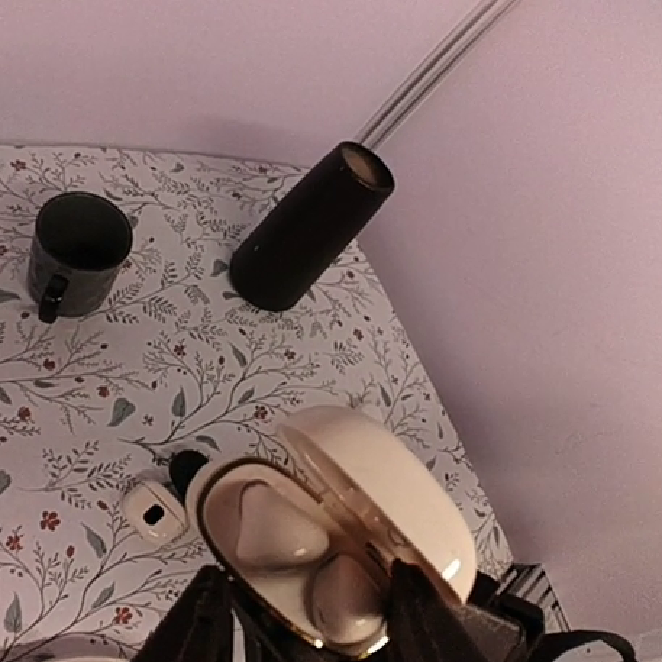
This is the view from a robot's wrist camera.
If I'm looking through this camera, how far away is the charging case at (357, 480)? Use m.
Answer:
0.08 m or so.
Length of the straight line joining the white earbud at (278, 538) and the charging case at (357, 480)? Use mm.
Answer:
About 19 mm, straight-line.
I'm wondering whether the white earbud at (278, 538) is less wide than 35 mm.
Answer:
Yes.
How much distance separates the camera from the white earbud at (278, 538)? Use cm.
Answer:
Its depth is about 9 cm.
